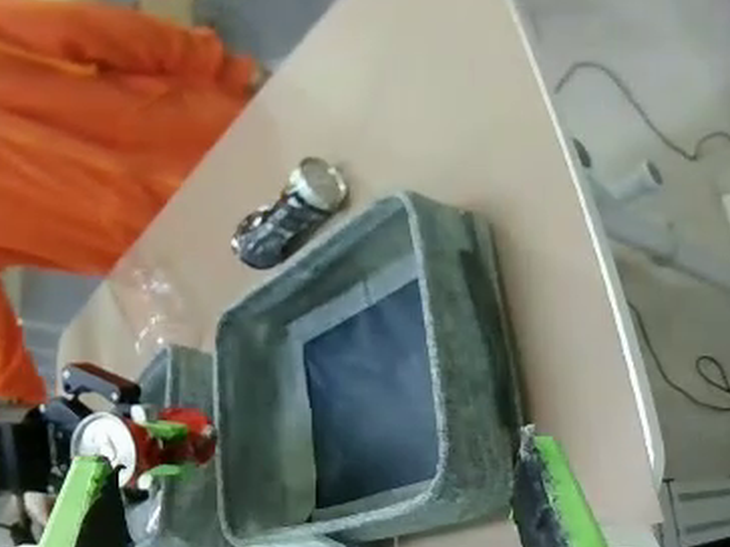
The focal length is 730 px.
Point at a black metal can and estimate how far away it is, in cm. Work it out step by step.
Location: (276, 230)
Edges: (243, 261), (336, 169)
Span in the image = √((336 − 243)² + (261 − 169)²) = 131 px
Physical span ≈ 13.5 cm
Distance = focal length × physical span / span in the image = 730 × 13.5 / 131 = 75.2 cm
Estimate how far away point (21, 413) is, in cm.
52.1
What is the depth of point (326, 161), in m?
0.70
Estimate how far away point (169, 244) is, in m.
1.06
